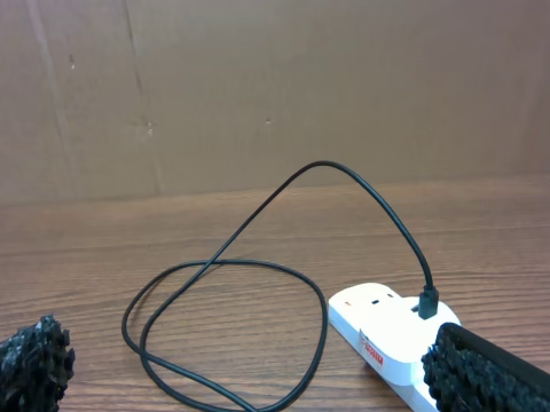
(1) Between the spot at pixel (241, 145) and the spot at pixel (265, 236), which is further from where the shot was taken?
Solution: spot at pixel (241, 145)
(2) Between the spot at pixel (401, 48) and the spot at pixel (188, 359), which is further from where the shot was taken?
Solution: spot at pixel (401, 48)
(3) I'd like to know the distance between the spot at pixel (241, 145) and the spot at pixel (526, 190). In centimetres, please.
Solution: 42.6
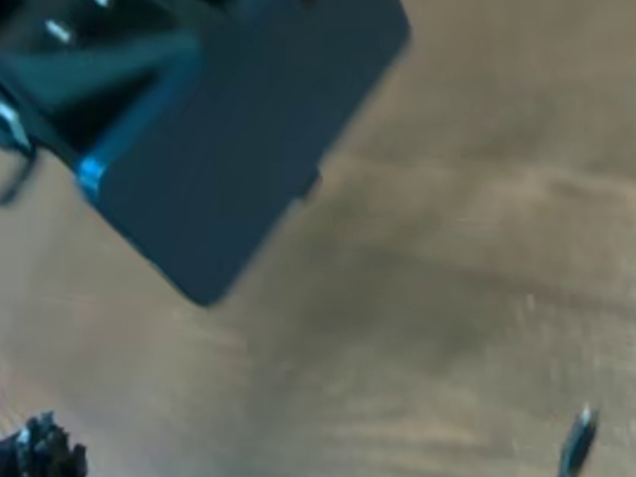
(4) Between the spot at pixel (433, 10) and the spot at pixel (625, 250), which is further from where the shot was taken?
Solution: spot at pixel (433, 10)
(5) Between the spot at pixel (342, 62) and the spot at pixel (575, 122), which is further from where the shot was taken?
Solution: spot at pixel (575, 122)
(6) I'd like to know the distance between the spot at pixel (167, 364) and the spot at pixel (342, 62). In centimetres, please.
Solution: 44.8
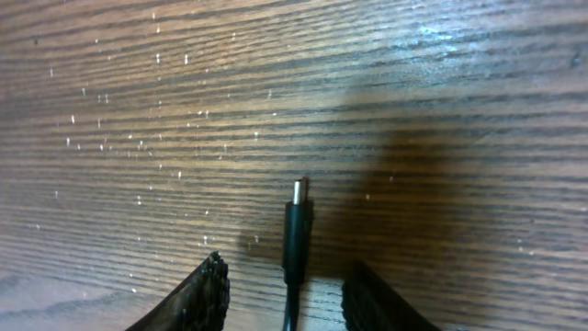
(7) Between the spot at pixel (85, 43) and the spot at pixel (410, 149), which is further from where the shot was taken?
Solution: spot at pixel (85, 43)
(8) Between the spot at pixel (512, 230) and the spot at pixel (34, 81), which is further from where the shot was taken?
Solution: spot at pixel (34, 81)
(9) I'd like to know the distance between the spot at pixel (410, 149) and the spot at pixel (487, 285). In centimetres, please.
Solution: 4.5
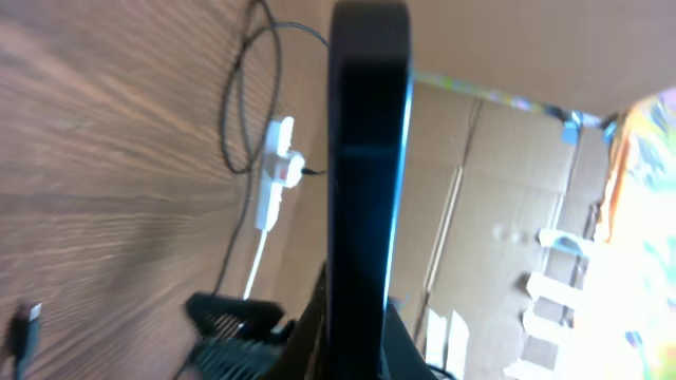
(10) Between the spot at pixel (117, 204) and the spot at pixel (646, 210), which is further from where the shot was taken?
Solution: spot at pixel (646, 210)
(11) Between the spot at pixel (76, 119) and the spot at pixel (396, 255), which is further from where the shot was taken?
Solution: spot at pixel (396, 255)
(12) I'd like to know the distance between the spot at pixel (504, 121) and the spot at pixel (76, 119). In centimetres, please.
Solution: 104.1
